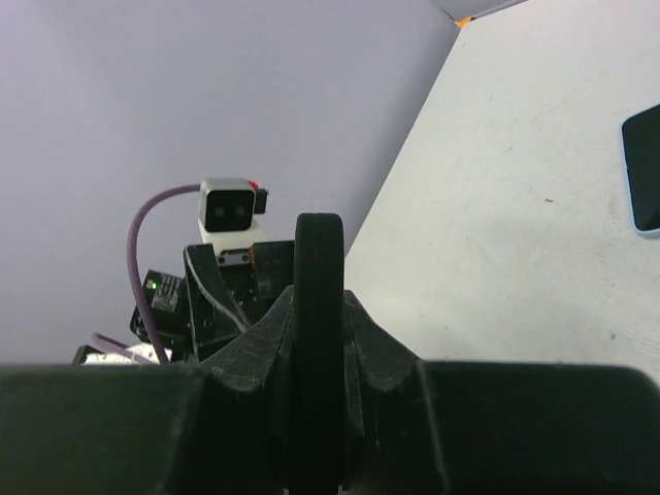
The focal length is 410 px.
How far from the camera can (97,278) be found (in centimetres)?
72.2

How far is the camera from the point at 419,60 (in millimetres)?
878

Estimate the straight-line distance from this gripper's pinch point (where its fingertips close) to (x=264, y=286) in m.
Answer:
0.19

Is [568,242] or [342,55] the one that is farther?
[342,55]

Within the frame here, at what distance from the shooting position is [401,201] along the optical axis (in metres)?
0.77

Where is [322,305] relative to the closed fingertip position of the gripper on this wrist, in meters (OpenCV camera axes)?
(0.002, -0.004, -0.052)

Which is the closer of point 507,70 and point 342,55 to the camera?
point 507,70

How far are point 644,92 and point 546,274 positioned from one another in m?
0.23

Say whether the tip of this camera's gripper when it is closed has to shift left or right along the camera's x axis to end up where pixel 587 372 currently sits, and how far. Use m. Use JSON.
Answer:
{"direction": "right", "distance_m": 0.025}

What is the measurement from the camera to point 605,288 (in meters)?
0.40

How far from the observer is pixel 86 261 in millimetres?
708

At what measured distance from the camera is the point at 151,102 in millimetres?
693

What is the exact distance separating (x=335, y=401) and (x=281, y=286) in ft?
0.82

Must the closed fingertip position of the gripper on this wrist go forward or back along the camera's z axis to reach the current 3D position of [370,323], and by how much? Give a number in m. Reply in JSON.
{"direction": "back", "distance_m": 0.042}

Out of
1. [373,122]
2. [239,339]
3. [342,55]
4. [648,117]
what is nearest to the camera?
[239,339]

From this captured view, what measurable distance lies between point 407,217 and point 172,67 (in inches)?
19.10

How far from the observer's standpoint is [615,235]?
412mm

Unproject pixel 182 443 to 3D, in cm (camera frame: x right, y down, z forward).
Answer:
(-1.1, 1.5, 3.1)

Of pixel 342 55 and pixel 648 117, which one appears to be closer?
pixel 648 117

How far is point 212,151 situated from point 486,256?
51.0 centimetres

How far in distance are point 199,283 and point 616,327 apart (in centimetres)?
37.6

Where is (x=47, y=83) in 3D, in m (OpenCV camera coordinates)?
(-0.440, -0.256, 0.630)

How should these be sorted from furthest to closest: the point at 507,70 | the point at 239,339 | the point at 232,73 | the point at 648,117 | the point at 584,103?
the point at 232,73
the point at 507,70
the point at 584,103
the point at 648,117
the point at 239,339

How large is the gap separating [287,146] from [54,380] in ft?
2.63

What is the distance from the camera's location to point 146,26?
0.67 m

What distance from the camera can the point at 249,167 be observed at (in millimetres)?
785

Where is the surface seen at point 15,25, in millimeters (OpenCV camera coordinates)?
(-465, -330, 601)
